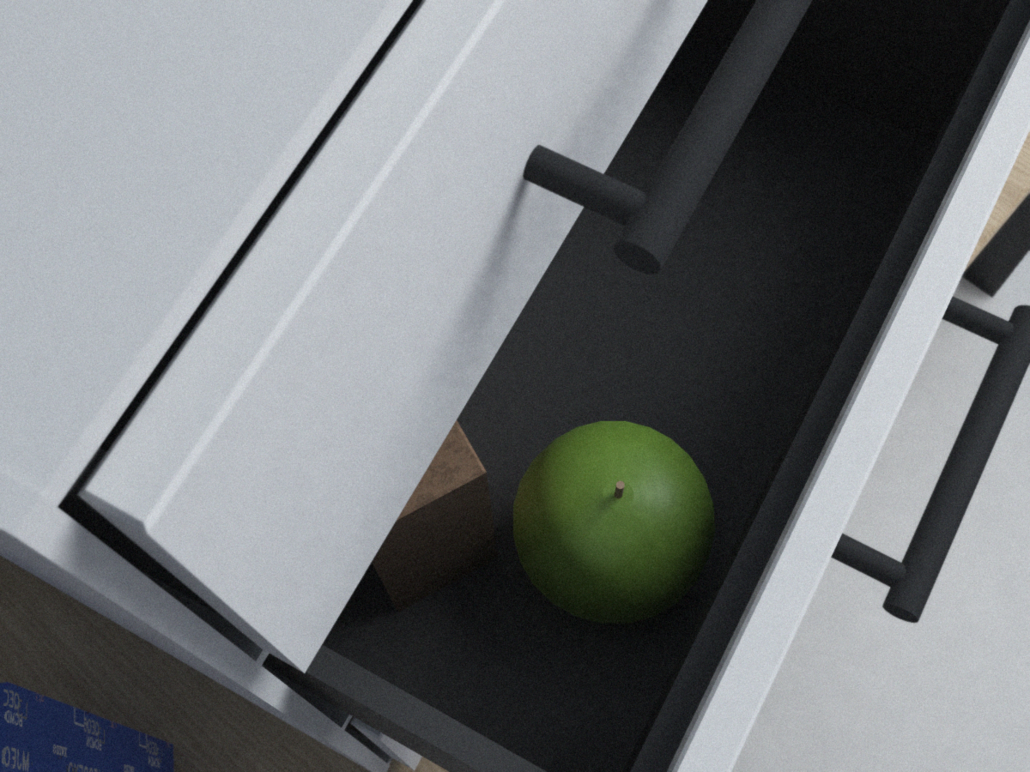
Camera-to-pixel (330, 31) range? Use cm. No need to be exact.
Answer: 19 cm
Let me know the depth of pixel (87, 742). Use cm. No need to be exact.
Answer: 45 cm
Would pixel (413, 504) be more than 10 cm from the camera in this shot? Yes or no?
Answer: yes
I'd like to know the distance between pixel (486, 590) and pixel (194, 21). Use cm. No need to be exact.
Answer: 27 cm
